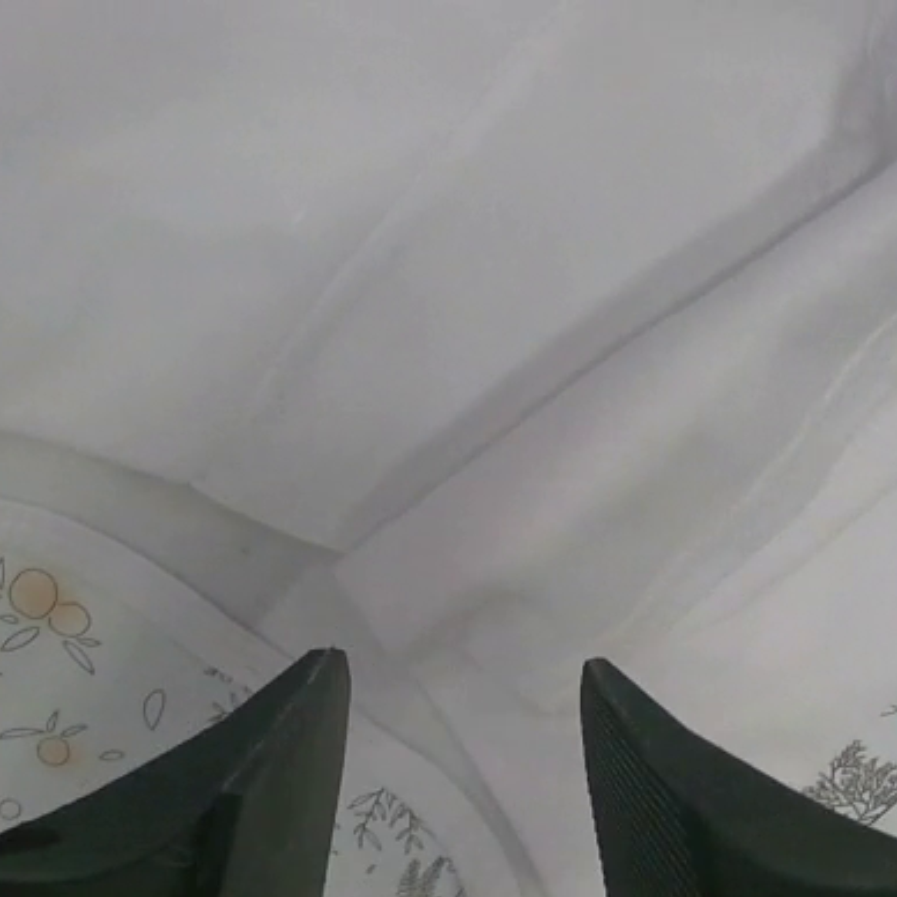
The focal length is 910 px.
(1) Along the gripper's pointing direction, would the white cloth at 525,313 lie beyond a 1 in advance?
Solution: Yes.
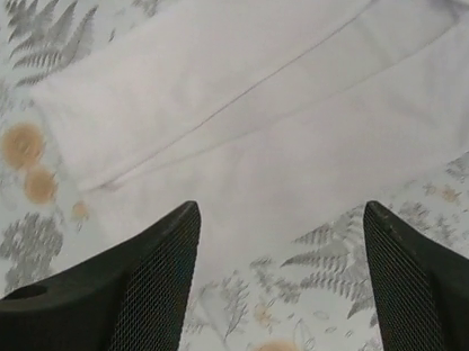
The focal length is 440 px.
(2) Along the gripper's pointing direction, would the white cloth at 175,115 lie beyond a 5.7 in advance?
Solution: Yes.
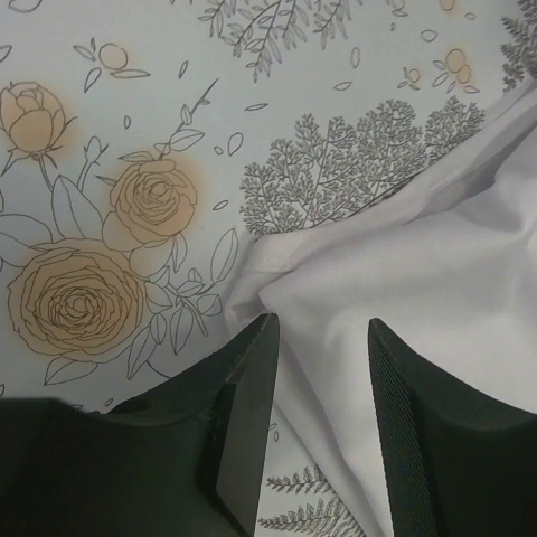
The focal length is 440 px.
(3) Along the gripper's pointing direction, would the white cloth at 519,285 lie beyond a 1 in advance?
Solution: Yes.
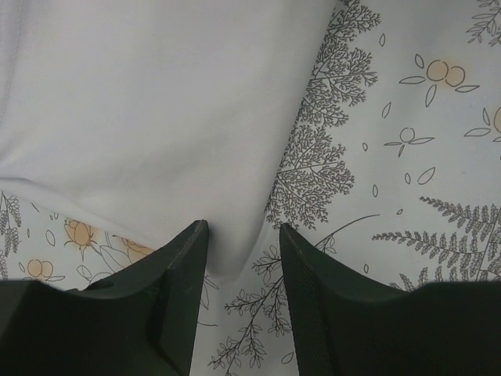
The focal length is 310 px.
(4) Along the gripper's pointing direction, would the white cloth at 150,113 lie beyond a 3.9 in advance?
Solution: No.
